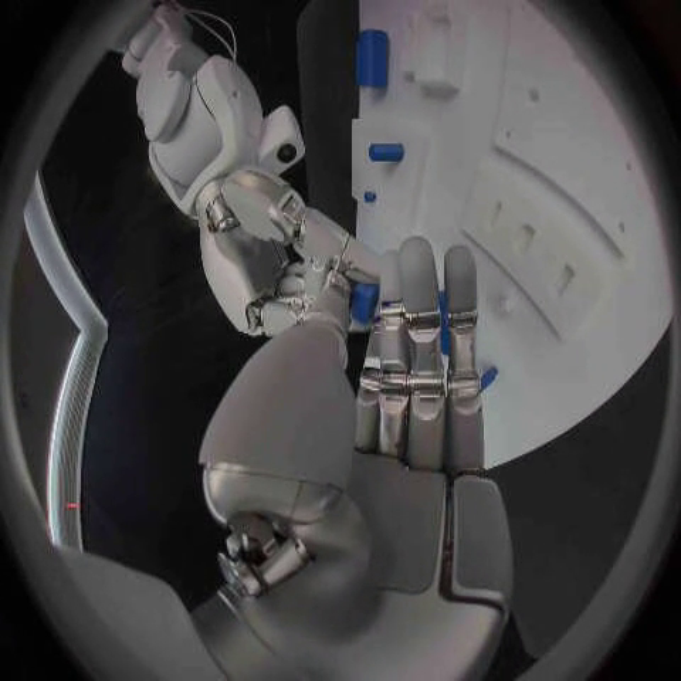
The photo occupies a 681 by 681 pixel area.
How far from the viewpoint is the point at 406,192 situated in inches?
7.25

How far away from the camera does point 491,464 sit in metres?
0.170

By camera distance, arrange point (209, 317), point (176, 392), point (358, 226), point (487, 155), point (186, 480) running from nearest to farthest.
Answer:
1. point (487, 155)
2. point (358, 226)
3. point (186, 480)
4. point (176, 392)
5. point (209, 317)

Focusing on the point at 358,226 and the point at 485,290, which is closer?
the point at 485,290

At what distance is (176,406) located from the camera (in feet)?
1.951

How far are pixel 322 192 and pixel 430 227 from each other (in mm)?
400

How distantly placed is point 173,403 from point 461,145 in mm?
1005

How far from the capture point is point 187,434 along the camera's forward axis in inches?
21.41

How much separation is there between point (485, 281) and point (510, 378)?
7.5cm

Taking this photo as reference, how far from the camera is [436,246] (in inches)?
7.17

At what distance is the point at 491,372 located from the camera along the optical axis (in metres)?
0.149

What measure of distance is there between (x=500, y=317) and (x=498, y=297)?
0.047 feet

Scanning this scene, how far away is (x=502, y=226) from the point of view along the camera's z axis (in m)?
0.106

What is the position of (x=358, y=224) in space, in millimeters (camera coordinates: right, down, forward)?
(26, -167, 322)

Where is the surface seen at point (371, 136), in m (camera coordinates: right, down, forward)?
(0.035, -0.212, 0.195)

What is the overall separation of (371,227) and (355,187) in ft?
0.199

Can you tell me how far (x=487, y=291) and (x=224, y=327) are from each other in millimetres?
943

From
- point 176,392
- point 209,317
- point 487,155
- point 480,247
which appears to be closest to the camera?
point 487,155

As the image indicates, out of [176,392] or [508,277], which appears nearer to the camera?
[508,277]

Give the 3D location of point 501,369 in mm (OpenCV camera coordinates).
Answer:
(148, 22, 144)

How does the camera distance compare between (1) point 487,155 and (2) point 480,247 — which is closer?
(1) point 487,155

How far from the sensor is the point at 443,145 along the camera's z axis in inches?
4.93

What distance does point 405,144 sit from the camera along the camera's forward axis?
0.513ft
